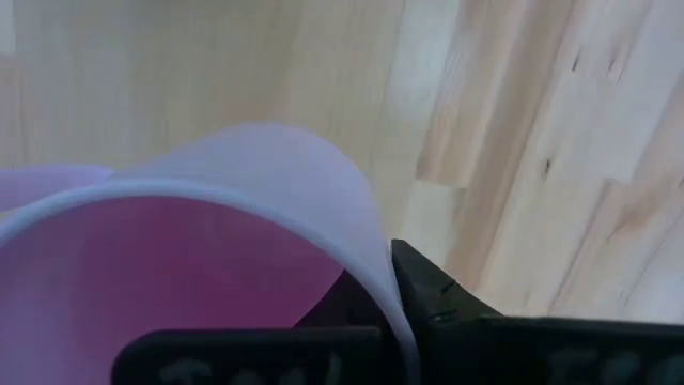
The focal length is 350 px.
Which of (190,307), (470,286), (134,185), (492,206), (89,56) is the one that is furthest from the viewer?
(470,286)

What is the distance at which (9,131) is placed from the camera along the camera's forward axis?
0.762 ft

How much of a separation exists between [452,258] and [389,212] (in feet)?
0.229

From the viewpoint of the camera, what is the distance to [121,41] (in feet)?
0.721

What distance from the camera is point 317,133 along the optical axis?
9.73 inches

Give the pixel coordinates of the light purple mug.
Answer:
(214, 246)

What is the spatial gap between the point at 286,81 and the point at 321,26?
4.2 cm

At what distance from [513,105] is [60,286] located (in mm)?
272

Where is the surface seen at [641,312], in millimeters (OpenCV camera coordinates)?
(280, 111, 320)

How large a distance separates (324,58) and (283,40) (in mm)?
29

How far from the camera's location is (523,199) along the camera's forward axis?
27.5cm

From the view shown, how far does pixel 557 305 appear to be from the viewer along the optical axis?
0.311 m

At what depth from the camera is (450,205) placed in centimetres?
27.3

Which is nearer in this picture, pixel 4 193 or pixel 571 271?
pixel 4 193

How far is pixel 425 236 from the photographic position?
28.0 centimetres

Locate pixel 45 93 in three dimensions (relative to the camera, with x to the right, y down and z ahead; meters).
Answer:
(-0.196, -0.066, 0.226)

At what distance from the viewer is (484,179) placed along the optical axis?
267 millimetres

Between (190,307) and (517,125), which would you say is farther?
(517,125)
